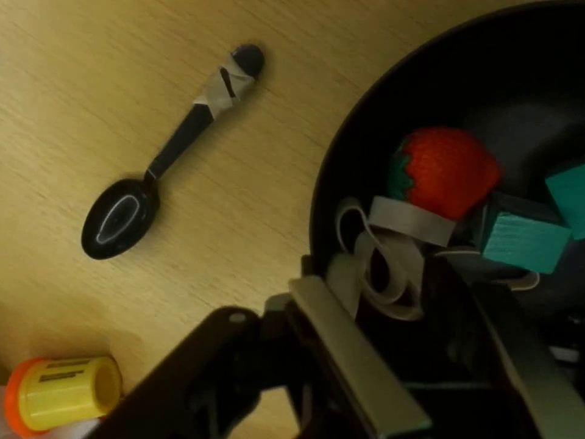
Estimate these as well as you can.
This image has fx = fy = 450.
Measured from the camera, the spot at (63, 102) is 26.2 cm away.
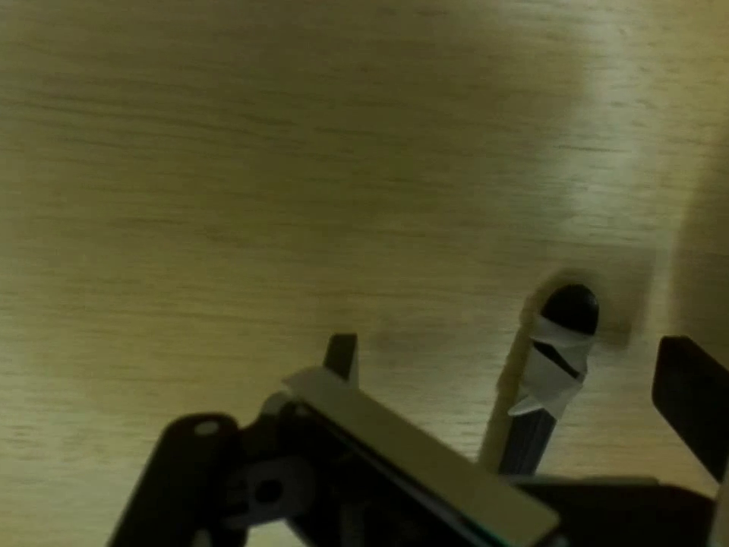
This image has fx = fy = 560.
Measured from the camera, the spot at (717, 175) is 15.6 cm away.
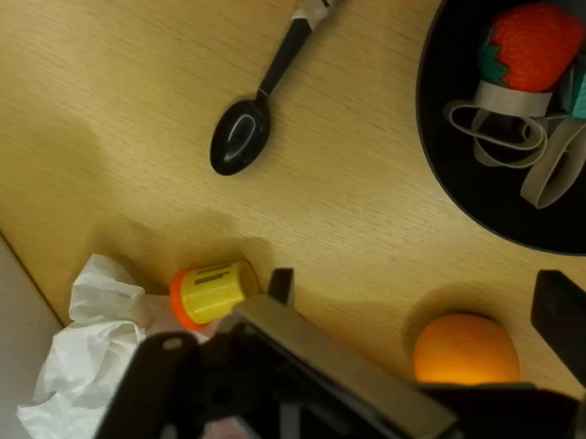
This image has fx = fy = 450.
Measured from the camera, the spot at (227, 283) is 35.1 cm away.
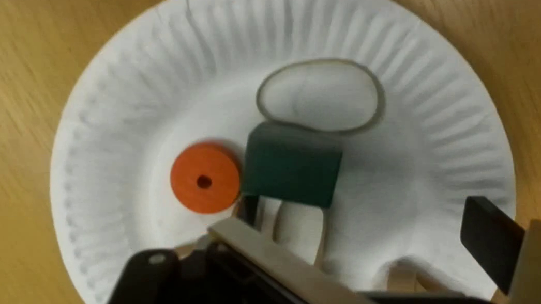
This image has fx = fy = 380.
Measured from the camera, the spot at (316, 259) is 20.0 cm away.
